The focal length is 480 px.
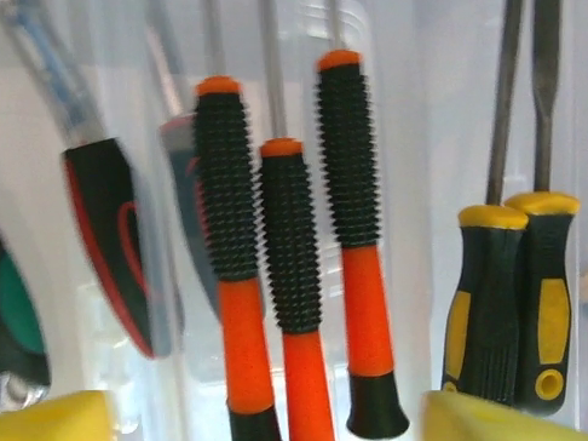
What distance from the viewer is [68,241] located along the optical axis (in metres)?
0.21

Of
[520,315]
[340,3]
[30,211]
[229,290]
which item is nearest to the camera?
[229,290]

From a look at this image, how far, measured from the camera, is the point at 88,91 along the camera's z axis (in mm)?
135

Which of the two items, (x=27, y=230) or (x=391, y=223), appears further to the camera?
(x=391, y=223)

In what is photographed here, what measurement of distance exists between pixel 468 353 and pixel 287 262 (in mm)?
58

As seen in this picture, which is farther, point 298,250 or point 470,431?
point 298,250

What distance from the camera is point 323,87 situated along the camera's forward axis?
116 mm

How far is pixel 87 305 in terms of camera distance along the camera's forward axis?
0.21m

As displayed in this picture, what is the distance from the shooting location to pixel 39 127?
0.20 meters

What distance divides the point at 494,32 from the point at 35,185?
0.24 meters

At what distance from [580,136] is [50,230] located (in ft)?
0.91

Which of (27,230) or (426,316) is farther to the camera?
(426,316)

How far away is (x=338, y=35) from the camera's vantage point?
0.23 m

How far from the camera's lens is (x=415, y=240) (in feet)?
0.82

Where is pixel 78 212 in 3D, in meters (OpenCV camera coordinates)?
(-0.060, -0.002, 0.128)

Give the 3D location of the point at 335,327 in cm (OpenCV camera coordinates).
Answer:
(2.1, 5.5, 24.2)

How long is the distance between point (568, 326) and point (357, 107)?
0.08 m

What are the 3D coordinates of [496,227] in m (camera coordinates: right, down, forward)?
(0.053, 0.002, 0.128)

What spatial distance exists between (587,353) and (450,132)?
0.15m

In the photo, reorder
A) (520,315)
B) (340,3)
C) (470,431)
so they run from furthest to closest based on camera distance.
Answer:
1. (340,3)
2. (520,315)
3. (470,431)

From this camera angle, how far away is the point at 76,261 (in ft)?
0.69

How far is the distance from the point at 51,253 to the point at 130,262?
0.10 metres

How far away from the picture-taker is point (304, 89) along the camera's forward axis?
230 mm
